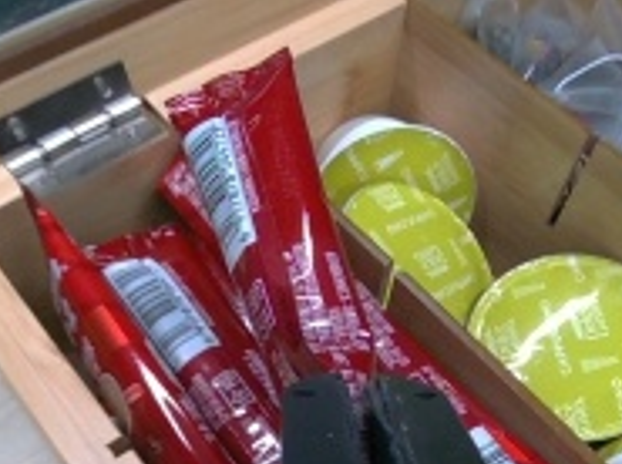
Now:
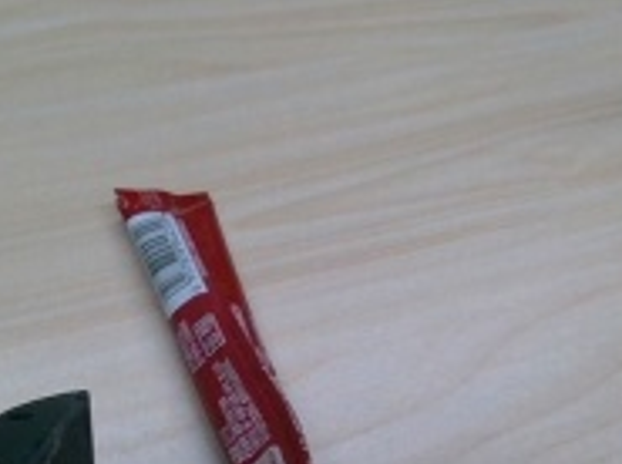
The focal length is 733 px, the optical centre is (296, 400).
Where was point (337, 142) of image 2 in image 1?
out of view
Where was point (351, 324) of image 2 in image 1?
out of view
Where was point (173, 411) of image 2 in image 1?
out of view
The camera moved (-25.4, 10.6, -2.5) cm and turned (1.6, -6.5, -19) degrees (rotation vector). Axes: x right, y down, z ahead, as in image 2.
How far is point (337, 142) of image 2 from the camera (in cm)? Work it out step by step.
In image 1: out of view, so can't triangulate
Depth by eye: about 22.0 cm
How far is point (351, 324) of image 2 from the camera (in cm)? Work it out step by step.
In image 1: out of view, so can't triangulate
Depth by eye: about 18.9 cm
